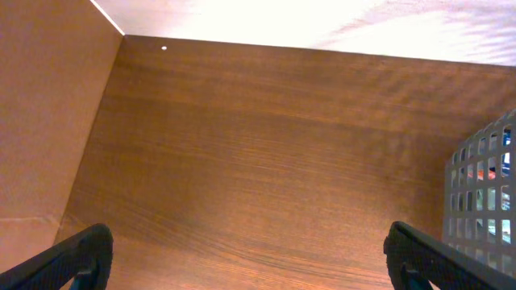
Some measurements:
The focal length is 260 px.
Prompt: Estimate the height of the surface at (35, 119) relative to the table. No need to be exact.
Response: Roughly 5 inches

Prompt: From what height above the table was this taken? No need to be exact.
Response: Roughly 19 inches

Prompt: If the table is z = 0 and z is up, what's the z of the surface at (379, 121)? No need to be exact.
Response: Roughly 0 inches

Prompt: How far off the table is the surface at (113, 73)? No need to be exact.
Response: Roughly 0 inches

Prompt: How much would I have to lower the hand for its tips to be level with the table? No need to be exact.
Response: Roughly 15 inches

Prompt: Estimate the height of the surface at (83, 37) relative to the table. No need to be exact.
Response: Roughly 4 inches

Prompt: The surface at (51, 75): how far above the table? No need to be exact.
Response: Roughly 5 inches

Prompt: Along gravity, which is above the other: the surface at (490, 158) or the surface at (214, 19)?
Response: The surface at (490, 158)

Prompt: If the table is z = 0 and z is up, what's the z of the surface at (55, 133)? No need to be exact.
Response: Roughly 3 inches

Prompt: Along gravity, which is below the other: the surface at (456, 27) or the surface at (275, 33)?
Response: The surface at (275, 33)

